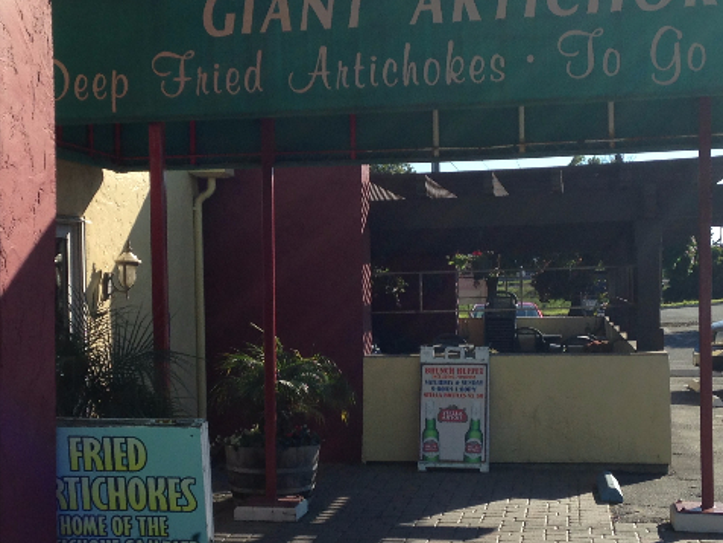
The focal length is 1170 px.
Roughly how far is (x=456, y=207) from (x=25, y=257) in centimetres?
1165

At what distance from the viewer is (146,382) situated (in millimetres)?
7604

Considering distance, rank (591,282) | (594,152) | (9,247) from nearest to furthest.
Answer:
(9,247), (594,152), (591,282)

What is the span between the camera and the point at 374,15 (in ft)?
20.8

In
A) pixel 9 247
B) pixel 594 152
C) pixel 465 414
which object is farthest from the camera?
pixel 465 414

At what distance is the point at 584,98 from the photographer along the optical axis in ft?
20.3

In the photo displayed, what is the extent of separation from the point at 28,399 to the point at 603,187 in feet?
40.4

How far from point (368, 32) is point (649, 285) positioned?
9.69 m

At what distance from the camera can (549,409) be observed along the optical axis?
1221 cm

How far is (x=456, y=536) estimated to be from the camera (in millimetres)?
8967

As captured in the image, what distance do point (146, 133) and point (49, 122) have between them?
4.65m

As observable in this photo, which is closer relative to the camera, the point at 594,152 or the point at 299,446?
the point at 594,152

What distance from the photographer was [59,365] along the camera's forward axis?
21.5ft

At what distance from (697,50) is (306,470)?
5.42 meters

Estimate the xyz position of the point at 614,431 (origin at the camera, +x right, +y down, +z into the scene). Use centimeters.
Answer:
(257, 163, 1206)

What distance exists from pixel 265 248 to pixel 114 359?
2.76 m

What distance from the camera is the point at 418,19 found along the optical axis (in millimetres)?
6282

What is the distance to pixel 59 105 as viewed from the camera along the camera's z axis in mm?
6999

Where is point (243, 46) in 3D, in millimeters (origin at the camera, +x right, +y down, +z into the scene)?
(-669, -1271, 6629)

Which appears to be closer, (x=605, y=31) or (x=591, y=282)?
(x=605, y=31)

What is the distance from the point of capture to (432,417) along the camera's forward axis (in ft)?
39.6

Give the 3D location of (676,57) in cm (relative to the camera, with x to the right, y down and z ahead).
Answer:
(161, -110, 613)

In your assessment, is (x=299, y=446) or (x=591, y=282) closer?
(x=299, y=446)
